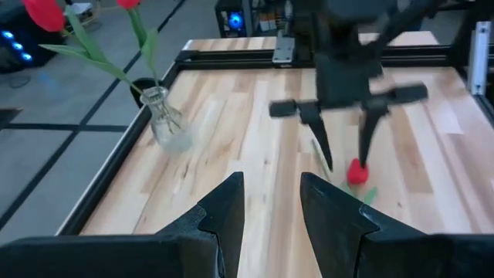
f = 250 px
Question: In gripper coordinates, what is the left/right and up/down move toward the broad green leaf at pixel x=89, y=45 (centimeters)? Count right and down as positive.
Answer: -22.1, -6.3

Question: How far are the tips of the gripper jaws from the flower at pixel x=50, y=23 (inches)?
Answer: 12.9

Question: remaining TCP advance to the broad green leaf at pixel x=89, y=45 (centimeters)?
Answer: 25.2

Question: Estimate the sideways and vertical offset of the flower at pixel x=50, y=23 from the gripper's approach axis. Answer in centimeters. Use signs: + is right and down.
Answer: -23.6, -8.5

